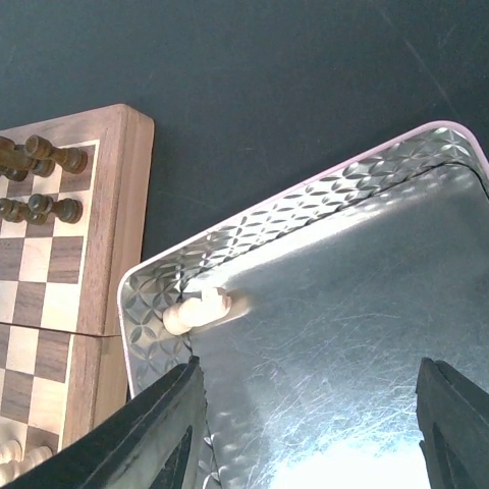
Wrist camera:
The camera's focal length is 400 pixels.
Q1. hmm, the tray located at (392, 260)... left of my hand or right?
A1. right

Q2. What's the spacing between the jaw tips and the pale beige pawn located at (5, 473)?
A2. 219 mm

Q3. Question for the scene: gripper goes 200 mm ahead in its facing direction — is the tray still beyond it?
A3. no

